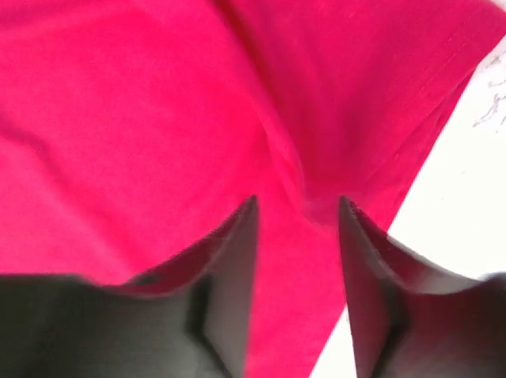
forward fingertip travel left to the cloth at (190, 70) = 7.8 centimeters
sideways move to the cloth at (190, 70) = 5.5 centimeters to the left
